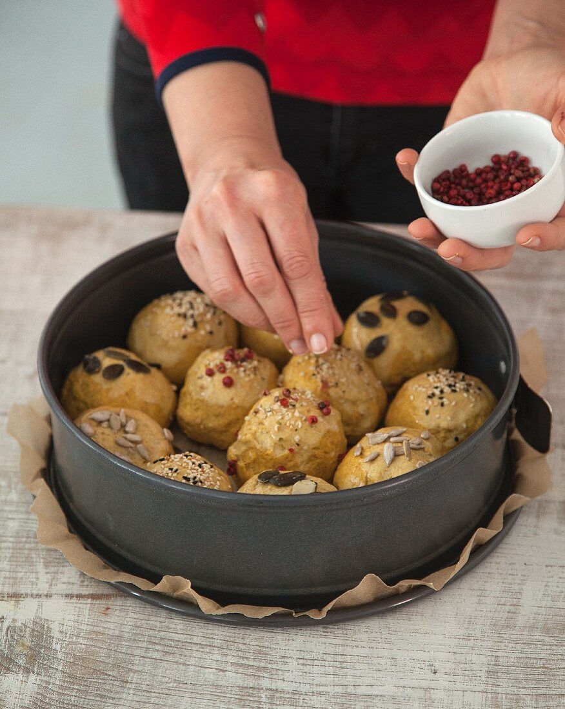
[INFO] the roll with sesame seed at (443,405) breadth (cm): 6.0
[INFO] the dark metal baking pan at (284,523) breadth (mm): 263
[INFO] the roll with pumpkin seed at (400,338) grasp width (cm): 7.2
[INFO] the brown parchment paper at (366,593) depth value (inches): 24.6
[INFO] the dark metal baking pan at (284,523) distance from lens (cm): 59.8
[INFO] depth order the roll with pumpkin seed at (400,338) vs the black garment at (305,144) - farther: black garment
